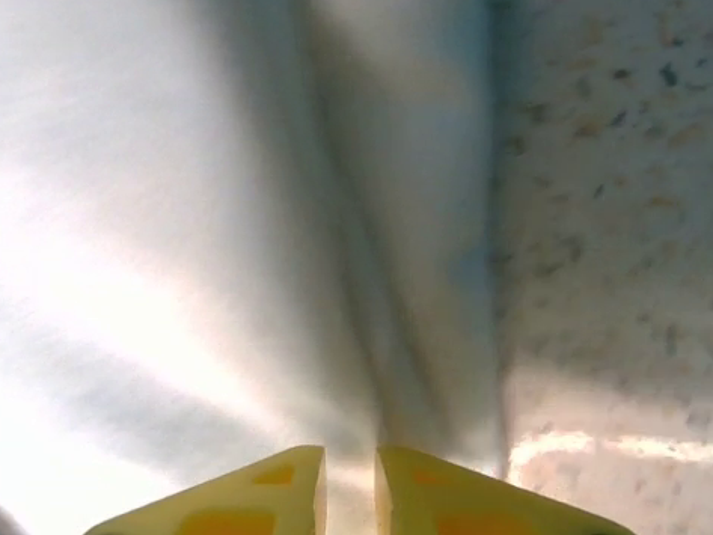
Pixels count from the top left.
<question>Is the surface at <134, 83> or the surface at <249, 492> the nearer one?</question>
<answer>surface at <249, 492></answer>
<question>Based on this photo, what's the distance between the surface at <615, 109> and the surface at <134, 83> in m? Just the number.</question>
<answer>0.074</answer>
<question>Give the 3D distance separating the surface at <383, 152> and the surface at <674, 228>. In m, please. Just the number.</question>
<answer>0.039</answer>
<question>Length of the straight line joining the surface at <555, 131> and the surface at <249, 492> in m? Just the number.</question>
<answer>0.059</answer>
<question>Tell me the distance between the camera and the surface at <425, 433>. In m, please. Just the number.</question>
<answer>0.115</answer>
